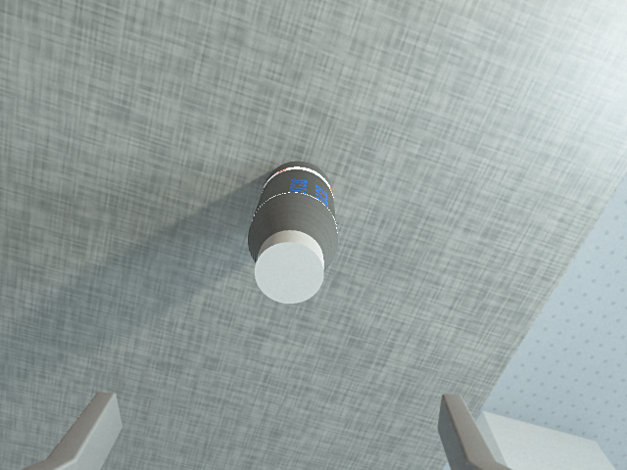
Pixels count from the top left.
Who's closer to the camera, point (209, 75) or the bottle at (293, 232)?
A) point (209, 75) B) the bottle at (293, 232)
B) the bottle at (293, 232)
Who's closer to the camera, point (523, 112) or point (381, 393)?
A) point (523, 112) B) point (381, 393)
A) point (523, 112)
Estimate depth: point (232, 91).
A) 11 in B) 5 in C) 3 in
A) 11 in
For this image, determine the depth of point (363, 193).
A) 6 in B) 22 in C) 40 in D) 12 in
D) 12 in
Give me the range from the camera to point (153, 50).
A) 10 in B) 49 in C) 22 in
A) 10 in
